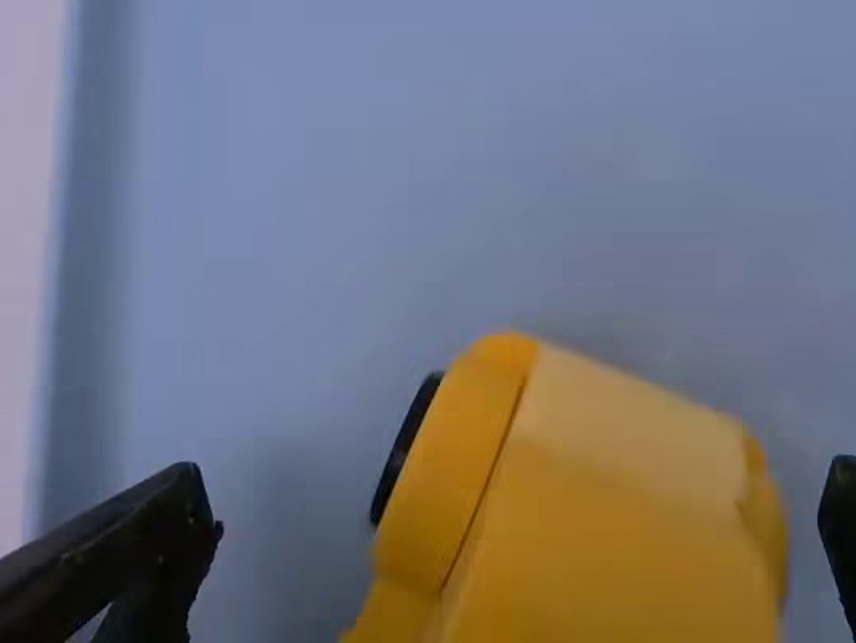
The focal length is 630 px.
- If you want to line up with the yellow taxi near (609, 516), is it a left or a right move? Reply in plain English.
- With respect to the fingers, the yellow taxi near (609, 516) is located on the right.
